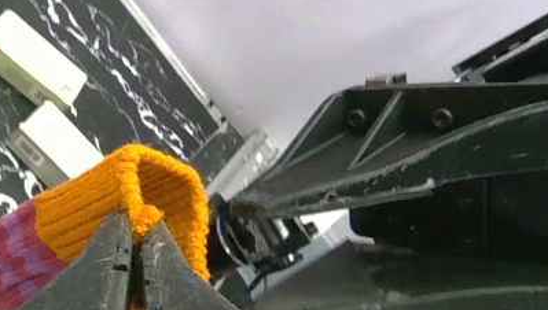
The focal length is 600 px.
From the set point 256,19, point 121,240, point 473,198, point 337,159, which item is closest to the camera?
point 121,240

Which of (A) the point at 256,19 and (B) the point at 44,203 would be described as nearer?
(B) the point at 44,203

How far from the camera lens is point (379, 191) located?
0.181 m

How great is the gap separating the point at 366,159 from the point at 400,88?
0.039 m

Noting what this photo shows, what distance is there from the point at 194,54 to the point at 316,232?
0.402m

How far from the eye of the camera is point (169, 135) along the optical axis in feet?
2.465

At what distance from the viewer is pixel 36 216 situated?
0.517 feet

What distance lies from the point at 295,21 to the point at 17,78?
397 millimetres

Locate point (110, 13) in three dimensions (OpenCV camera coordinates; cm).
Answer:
(-21.9, -19.2, 77.4)

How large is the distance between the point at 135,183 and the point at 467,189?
12.6 cm

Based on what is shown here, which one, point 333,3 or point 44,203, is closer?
point 44,203

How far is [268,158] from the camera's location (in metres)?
0.905

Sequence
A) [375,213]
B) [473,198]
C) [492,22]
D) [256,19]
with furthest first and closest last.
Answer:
[256,19] → [492,22] → [375,213] → [473,198]

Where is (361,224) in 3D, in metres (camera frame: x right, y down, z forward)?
(0.033, 0.027, 0.245)

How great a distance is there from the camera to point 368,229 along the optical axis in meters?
0.244

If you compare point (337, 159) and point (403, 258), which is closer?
point (337, 159)

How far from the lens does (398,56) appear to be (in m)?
0.808

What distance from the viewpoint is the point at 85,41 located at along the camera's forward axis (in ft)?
2.311

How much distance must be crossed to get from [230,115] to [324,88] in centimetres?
15.3

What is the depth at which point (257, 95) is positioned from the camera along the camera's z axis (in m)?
0.891

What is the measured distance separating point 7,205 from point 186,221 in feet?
1.356

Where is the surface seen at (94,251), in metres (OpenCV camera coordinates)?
(-0.034, 0.018, 0.108)

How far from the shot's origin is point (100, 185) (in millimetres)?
143
